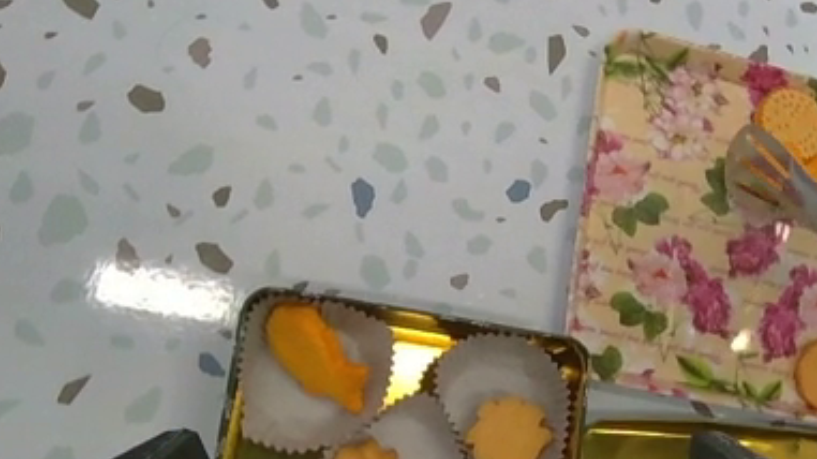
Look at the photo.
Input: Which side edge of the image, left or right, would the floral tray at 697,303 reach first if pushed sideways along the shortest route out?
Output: right
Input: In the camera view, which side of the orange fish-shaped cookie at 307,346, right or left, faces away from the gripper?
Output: left
